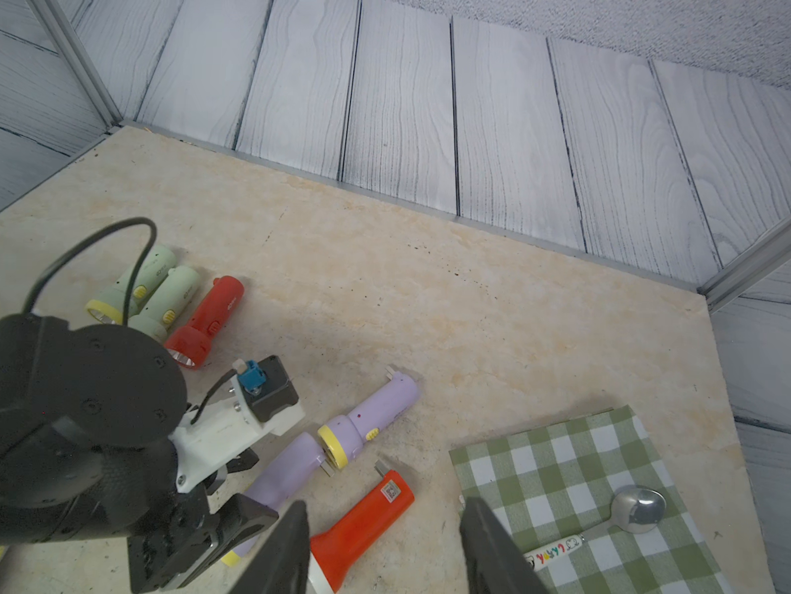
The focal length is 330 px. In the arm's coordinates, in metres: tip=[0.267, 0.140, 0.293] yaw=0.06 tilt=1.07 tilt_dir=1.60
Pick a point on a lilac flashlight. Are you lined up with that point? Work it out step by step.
Lilac flashlight: pixel (351, 429)
Going straight down, the gripper lands at: (376, 545)
Gap right in the picture: about -0.029 m
Gap up in the picture: about 0.092 m
Picture right, in the arm's axes = (cos(yaw), sin(yaw)) = (cos(0.06), sin(0.06)) = (0.998, 0.060)
Picture up, in the arm's axes = (-sin(yaw), cos(yaw)) = (-0.060, 0.998)
Move = gap right * picture right + gap up * picture up = -0.029 * (0.998, 0.060) + 0.092 * (-0.060, 0.998) = (-0.034, 0.090) m
New position = tip + move = (0.267, 0.140) + (-0.034, 0.090) = (0.233, 0.230) m
Length of the move = sqrt((-0.034)^2 + 0.090^2) = 0.096 m
Lined up (within 0.02 m)? 0.096 >= 0.02, so no
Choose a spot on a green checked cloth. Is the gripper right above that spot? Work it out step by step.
Green checked cloth: pixel (549, 475)
Going straight down, the gripper lands at: (376, 545)
Gap right in the picture: about 0.182 m
Gap up in the picture: about 0.059 m
Picture right, in the arm's axes = (cos(yaw), sin(yaw)) = (cos(0.06), sin(0.06)) = (0.998, 0.060)
Picture up, in the arm's axes = (-sin(yaw), cos(yaw)) = (-0.060, 0.998)
Move = gap right * picture right + gap up * picture up = 0.182 * (0.998, 0.060) + 0.059 * (-0.060, 0.998) = (0.178, 0.070) m
New position = tip + move = (0.267, 0.140) + (0.178, 0.070) = (0.445, 0.210) m
Length of the move = sqrt(0.178^2 + 0.070^2) = 0.191 m
Lined up (within 0.02 m)? 0.191 >= 0.02, so no
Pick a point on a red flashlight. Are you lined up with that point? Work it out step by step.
Red flashlight: pixel (190, 341)
Going straight down, the gripper lands at: (376, 545)
Gap right in the picture: about -0.222 m
Gap up in the picture: about 0.184 m
Picture right, in the arm's axes = (cos(yaw), sin(yaw)) = (cos(0.06), sin(0.06)) = (0.998, 0.060)
Picture up, in the arm's axes = (-sin(yaw), cos(yaw)) = (-0.060, 0.998)
Move = gap right * picture right + gap up * picture up = -0.222 * (0.998, 0.060) + 0.184 * (-0.060, 0.998) = (-0.233, 0.170) m
New position = tip + move = (0.267, 0.140) + (-0.233, 0.170) = (0.034, 0.310) m
Length of the move = sqrt((-0.233)^2 + 0.170^2) = 0.288 m
Lined up (within 0.02 m)? 0.288 >= 0.02, so no
